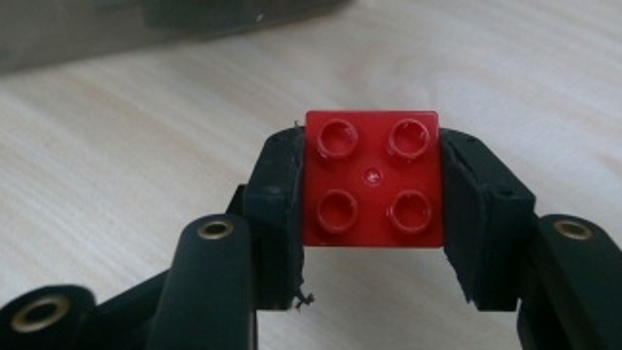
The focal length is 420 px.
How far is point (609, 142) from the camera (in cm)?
15.1
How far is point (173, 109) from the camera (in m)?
0.17
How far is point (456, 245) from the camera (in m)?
0.08
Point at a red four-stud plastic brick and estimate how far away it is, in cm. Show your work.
Pixel: (372, 169)
Opposite edges: (373, 111), (373, 245)
Span in pixels = 245 − 111 = 134 px
Actual span ≈ 3.1 cm
Depth = focal length × actual span ÷ span in pixels = 420 × 3.1 ÷ 134 = 9.7 cm
